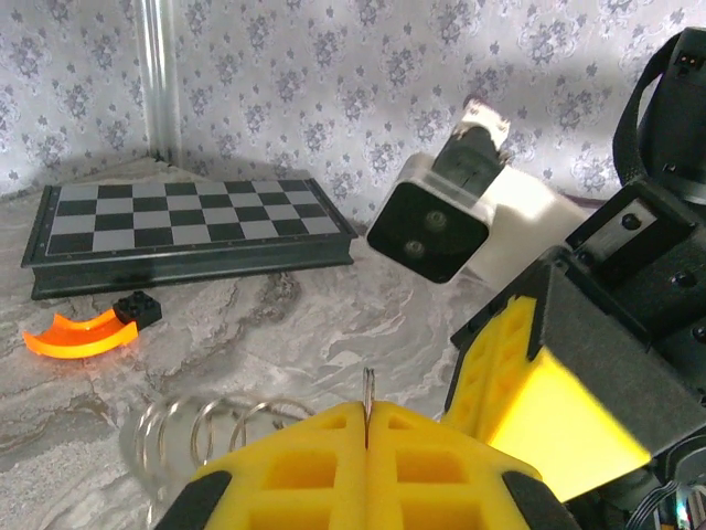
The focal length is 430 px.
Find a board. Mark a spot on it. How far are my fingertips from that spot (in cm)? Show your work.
Where the fingertips would meet: pixel (364, 428), depth ≈ 9.3 cm
Board: pixel (102, 237), depth ≈ 46.5 cm
Forward = object depth − fingertip depth = 46.5 − 9.3 = 37.2 cm
Right of the fingertips ≈ -27.9 cm
Down from the fingertips ≈ -6.5 cm
Distance = √(forward² + right² + down²) = √(37.2² + (-27.9)² + (-6.5)²) = 47.0 cm
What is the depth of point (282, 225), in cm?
54.7
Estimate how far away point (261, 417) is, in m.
0.362
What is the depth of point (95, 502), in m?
0.287
